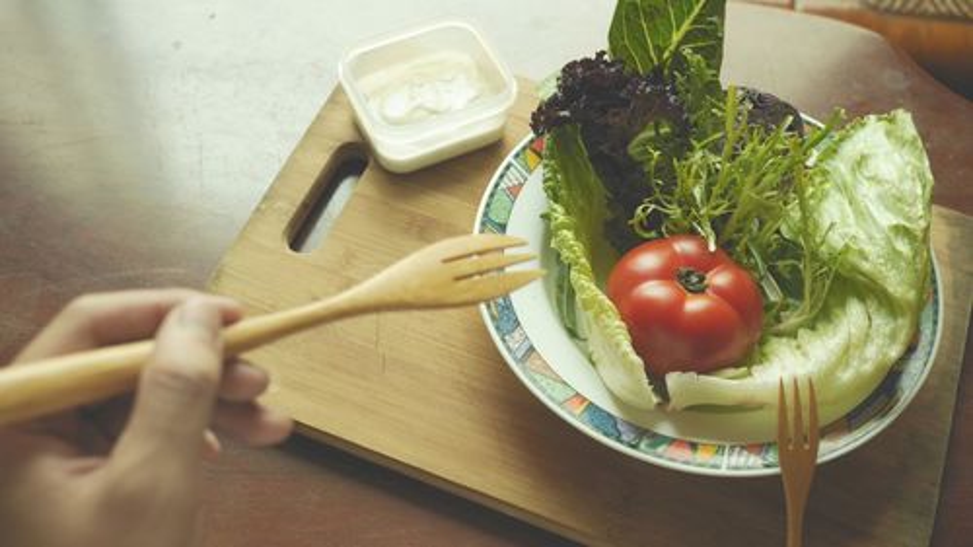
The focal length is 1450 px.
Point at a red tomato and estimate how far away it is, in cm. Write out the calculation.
Location: (685, 304)
Edge pixels: (615, 265), (754, 343)
Apparent size = sqrt((754 - 615)^2 + (343 - 265)^2) = 159 px
True size: about 7.4 cm
Distance = focal length * true size / apparent size = 1450 * 7.4 / 159 = 67.5 cm
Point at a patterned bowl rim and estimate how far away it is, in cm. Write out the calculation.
Location: (715, 446)
Edge pixels: (481, 314), (890, 423)
Apparent size = sqrt((890 - 481)^2 + (423 - 314)^2) = 423 px
True size: about 19.3 cm
Distance = focal length * true size / apparent size = 1450 * 19.3 / 423 = 66.2 cm
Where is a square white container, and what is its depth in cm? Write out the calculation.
Location: (403, 72)
Edge pixels: (349, 96), (516, 90)
Apparent size = sqrt((516 - 349)^2 + (96 - 90)^2) = 167 px
True size: about 9.3 cm
Distance = focal length * true size / apparent size = 1450 * 9.3 / 167 = 80.7 cm
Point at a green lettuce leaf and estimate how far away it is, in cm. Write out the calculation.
Location: (861, 287)
Edge pixels: (771, 403), (915, 131)
Apparent size = sqrt((915 - 771)^2 + (403 - 131)^2) = 308 px
True size: about 14.9 cm
Distance = focal length * true size / apparent size = 1450 * 14.9 / 308 = 70.1 cm
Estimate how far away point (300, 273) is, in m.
0.742
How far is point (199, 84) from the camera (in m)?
0.858
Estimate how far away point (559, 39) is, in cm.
89.2
